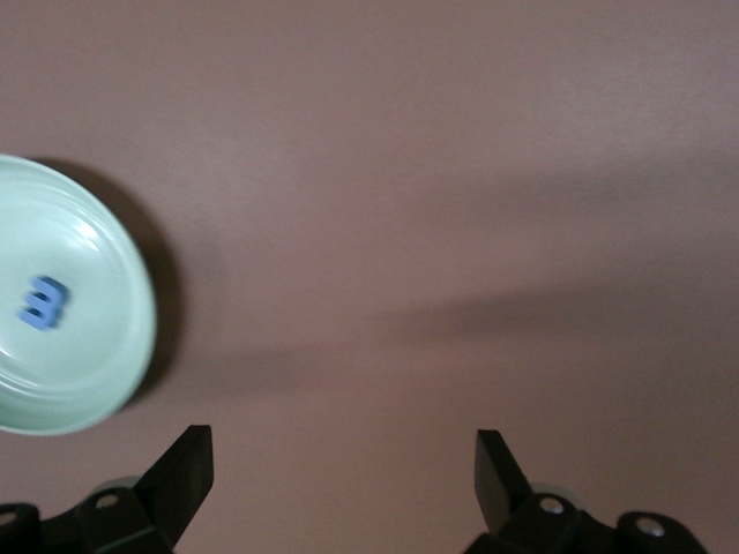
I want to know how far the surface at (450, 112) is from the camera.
~11 inches
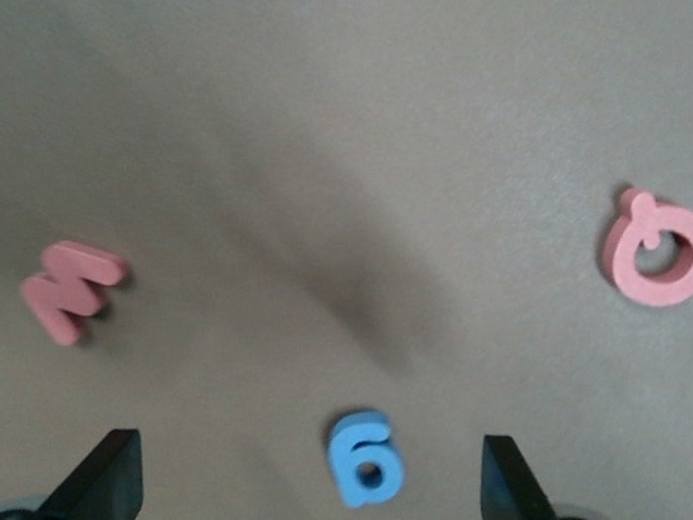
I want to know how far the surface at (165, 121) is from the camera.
~7 inches
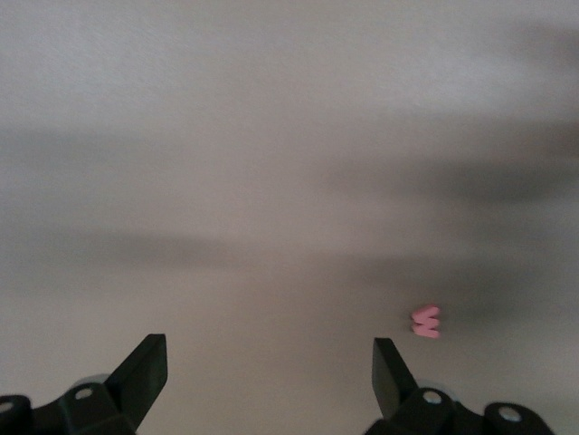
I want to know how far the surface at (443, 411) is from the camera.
~4 inches
